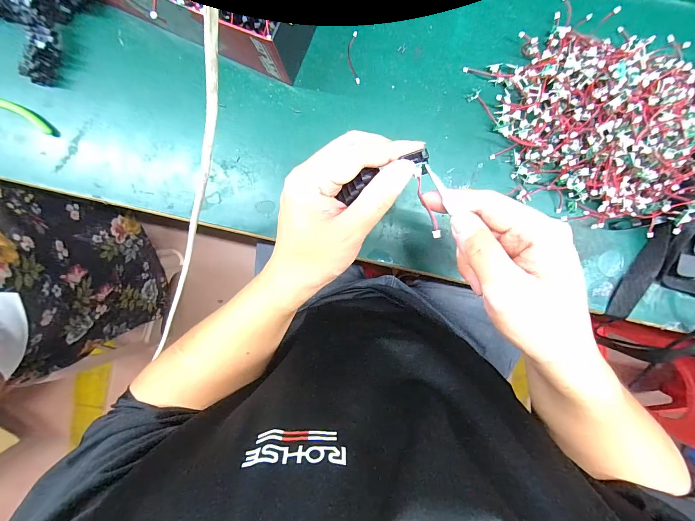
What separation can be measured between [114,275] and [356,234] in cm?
84.8

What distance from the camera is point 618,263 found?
1.213 feet

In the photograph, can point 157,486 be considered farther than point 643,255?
No

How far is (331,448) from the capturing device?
0.658ft

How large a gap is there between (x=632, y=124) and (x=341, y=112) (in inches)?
11.16

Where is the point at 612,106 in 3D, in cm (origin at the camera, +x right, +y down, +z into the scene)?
(25.1, -14.6, 30.6)

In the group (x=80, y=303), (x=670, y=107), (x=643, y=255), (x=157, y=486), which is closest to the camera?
(x=157, y=486)

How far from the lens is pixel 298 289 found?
253 millimetres

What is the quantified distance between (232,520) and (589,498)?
21.8 cm

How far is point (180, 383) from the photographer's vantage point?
300 mm

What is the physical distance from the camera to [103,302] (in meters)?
0.802

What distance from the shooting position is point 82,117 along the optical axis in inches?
14.66

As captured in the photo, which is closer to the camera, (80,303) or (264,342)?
(264,342)

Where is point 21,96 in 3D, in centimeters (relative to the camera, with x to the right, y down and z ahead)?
(-37.4, -18.8, 37.0)

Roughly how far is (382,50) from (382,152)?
0.200 m

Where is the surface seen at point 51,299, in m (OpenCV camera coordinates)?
(-0.598, 0.080, 0.653)

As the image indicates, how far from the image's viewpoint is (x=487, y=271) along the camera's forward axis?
0.685 ft

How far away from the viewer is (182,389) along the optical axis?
29.8 cm

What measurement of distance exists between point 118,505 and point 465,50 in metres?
0.479

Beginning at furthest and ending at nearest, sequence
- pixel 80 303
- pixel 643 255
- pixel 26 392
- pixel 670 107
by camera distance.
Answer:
1. pixel 26 392
2. pixel 80 303
3. pixel 643 255
4. pixel 670 107

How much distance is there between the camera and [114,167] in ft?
1.244

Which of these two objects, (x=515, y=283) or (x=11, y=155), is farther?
(x=11, y=155)

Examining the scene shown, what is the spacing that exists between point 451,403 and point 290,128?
322 mm
